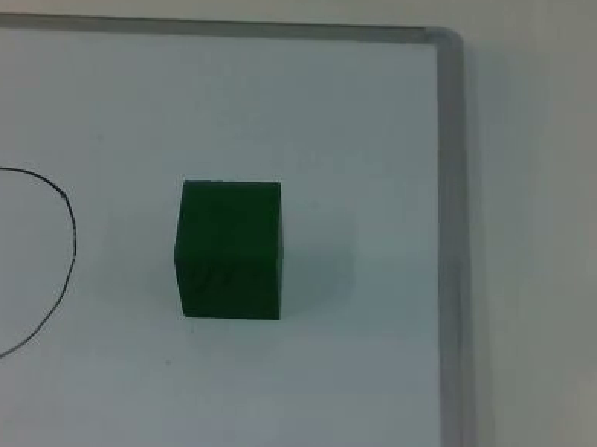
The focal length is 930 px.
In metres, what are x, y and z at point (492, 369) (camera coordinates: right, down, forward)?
(0.093, 0.071, 0.446)

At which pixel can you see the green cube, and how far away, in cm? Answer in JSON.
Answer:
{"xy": [231, 249], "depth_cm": 42.9}

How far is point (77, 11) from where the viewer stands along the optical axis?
654 mm

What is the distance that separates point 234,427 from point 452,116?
245 mm

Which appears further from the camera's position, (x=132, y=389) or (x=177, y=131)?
(x=177, y=131)

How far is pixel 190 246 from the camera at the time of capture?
1.413 ft

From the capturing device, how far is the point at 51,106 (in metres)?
0.582

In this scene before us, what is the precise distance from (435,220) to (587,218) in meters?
0.082

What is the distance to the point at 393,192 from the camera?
0.523 m

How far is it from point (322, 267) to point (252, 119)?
0.125 meters

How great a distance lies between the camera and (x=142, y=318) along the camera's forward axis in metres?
0.468

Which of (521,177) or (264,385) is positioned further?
(521,177)

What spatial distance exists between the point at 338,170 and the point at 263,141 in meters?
0.050

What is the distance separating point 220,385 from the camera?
1.443ft

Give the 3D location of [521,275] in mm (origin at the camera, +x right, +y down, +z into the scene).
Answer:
(115, 27, 485)

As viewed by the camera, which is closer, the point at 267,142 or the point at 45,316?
the point at 45,316

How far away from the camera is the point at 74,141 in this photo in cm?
56.0

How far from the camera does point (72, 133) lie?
0.564 metres
